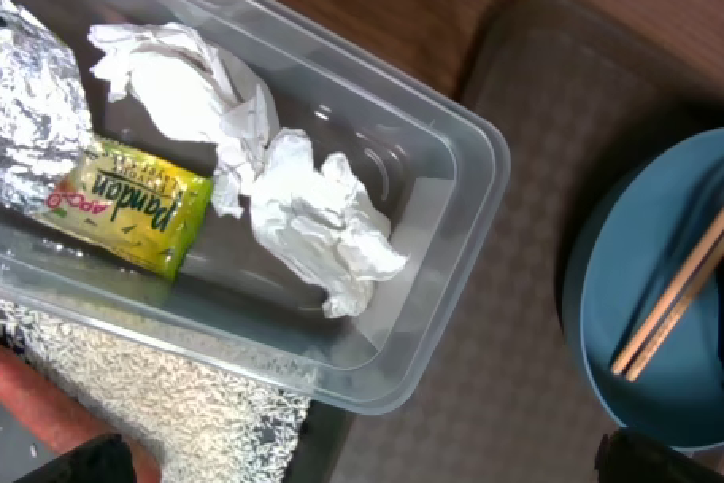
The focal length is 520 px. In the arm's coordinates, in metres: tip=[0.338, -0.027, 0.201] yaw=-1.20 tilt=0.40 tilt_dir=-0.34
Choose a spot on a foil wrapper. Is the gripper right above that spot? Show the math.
Foil wrapper: at (11, 137)
Where the gripper would land: (265, 280)
Gap right in the image ~ -0.117 m
Gap up in the image ~ 0.074 m
Image right, in the arm's axes = (cos(yaw), sin(yaw)) = (cos(-1.20), sin(-1.20)) = (0.362, -0.932)
Image up, in the arm's axes = (-sin(yaw), cos(yaw)) = (0.932, 0.362)
Move = gap right * image right + gap up * image up = -0.117 * (0.362, -0.932) + 0.074 * (0.932, 0.362) = (0.027, 0.136) m
Goal = tip + move = (0.338, -0.027) + (0.027, 0.136) = (0.365, 0.109) m
Length of the move = sqrt(0.027**2 + 0.136**2) = 0.139 m
Lined up (within 0.02 m)? 0.139 >= 0.02, so no
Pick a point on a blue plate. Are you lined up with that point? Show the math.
Blue plate: at (642, 229)
Where the gripper would land: (265, 280)
Gap right in the image ~ 0.249 m
Gap up in the image ~ 0.027 m
Image right, in the arm's axes = (cos(yaw), sin(yaw)) = (cos(-1.20), sin(-1.20)) = (0.362, -0.932)
Image up, in the arm's axes = (-sin(yaw), cos(yaw)) = (0.932, 0.362)
Move = gap right * image right + gap up * image up = 0.249 * (0.362, -0.932) + 0.027 * (0.932, 0.362) = (0.115, -0.222) m
Goal = tip + move = (0.338, -0.027) + (0.115, -0.222) = (0.453, -0.249) m
Length of the move = sqrt(0.115**2 + (-0.222)**2) = 0.250 m
Lined up (within 0.02 m)? 0.250 >= 0.02, so no
